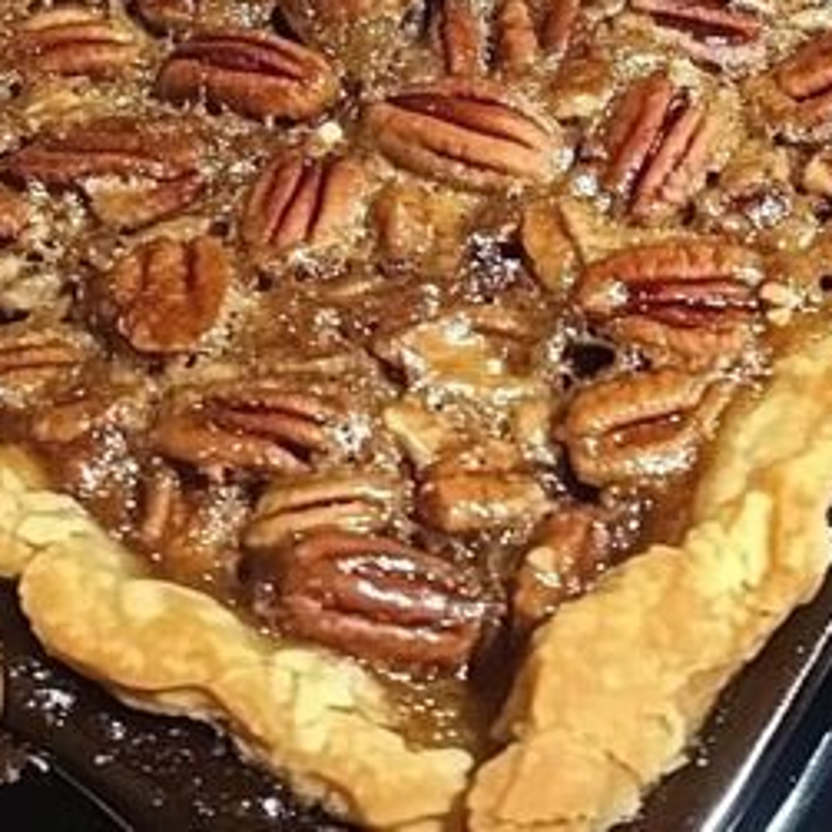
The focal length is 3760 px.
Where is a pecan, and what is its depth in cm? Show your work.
Location: (379, 601)
Endpoints: (273, 571), (485, 628)
Apparent size = √((485 - 273)² + (628 - 571)²) = 220 px
True size ≈ 3.0 cm
Depth = focal length · true size / apparent size = 3760 · 3.0 / 220 = 51.3 cm
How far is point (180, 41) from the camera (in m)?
0.601
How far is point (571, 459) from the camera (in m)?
0.529
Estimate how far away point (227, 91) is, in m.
0.585
